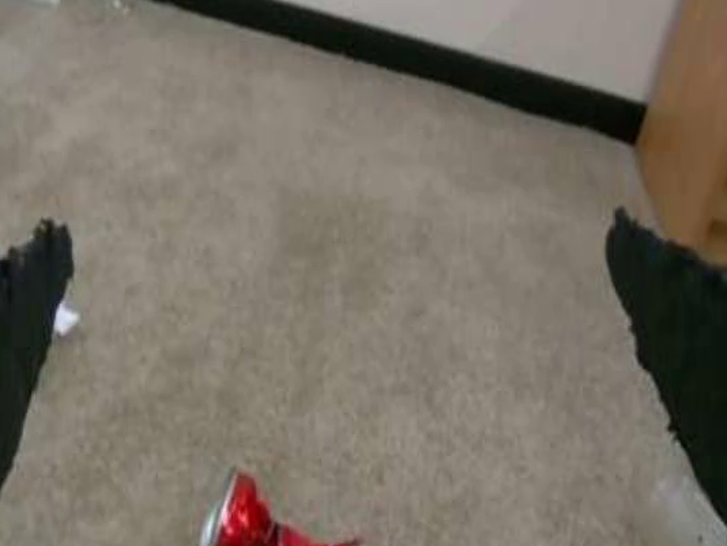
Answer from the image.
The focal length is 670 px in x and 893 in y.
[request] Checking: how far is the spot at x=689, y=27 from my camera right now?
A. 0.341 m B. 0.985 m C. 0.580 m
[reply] B.
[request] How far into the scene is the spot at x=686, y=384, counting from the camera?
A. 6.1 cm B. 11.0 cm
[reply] B.
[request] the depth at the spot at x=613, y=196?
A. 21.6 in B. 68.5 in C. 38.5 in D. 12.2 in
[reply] C.
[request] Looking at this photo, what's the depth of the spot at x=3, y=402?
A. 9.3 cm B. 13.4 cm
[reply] A.
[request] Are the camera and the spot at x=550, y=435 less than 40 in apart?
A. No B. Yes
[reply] B.
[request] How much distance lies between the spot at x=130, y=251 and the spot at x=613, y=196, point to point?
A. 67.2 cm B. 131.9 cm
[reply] A.
